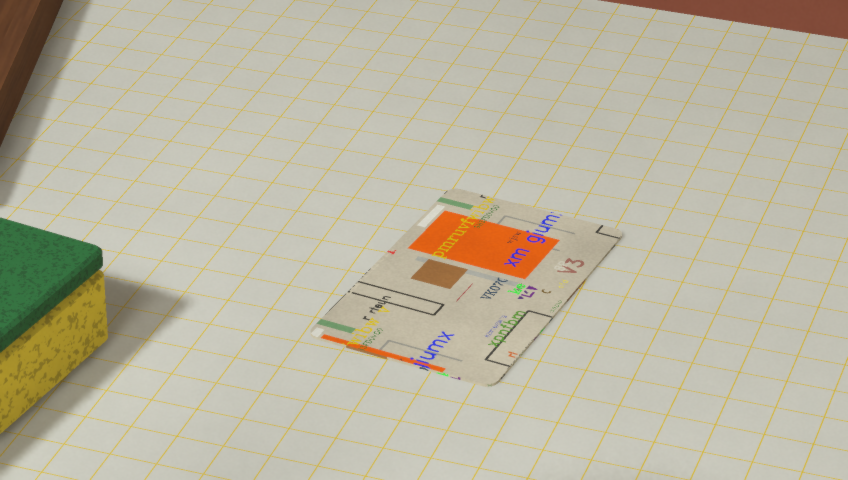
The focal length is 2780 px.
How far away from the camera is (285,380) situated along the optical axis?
70.7cm

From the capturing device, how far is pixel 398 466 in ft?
2.217

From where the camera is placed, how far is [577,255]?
758 millimetres

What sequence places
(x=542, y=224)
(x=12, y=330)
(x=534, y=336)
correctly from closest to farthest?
1. (x=12, y=330)
2. (x=534, y=336)
3. (x=542, y=224)

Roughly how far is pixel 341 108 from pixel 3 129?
0.100 m

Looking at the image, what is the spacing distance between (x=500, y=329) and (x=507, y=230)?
50 mm

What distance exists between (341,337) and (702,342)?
0.094 metres

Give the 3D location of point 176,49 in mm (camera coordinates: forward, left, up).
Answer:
(864, 77, 59)

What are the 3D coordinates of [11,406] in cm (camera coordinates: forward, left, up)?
(68.5, 10.2, -4.1)

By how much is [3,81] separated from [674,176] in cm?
19.7

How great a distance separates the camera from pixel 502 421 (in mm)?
692

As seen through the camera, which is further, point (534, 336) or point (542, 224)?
point (542, 224)

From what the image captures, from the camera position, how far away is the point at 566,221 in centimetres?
77.4

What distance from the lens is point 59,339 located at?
698 mm

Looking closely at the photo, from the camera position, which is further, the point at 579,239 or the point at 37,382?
the point at 579,239

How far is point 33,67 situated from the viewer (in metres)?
0.852

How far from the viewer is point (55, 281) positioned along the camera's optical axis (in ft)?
2.272
